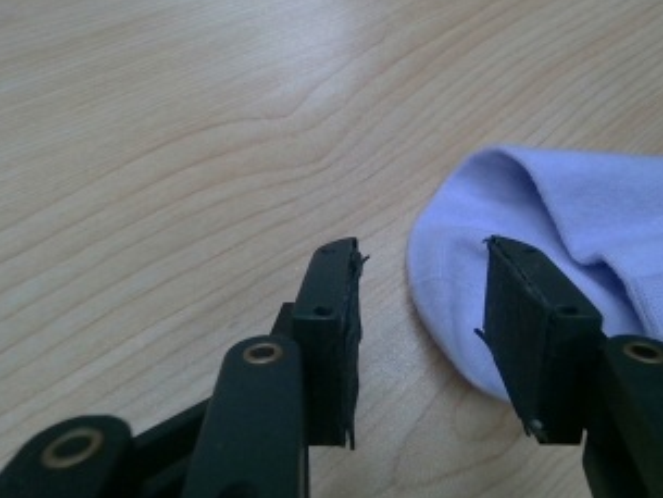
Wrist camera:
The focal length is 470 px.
Between pixel (181, 344) and pixel (88, 157), the lens is nearest to pixel (181, 344).
The Euclidean distance from pixel (261, 299) to pixel (366, 409) measures four centimetres.
Measured point to point, pixel (88, 157) and pixel (181, 344) are eight centimetres apart.
The distance from the camera to pixel (446, 468) is eleven centimetres.
Of pixel (366, 409) and pixel (522, 18), the one in front from the camera's view is pixel (366, 409).
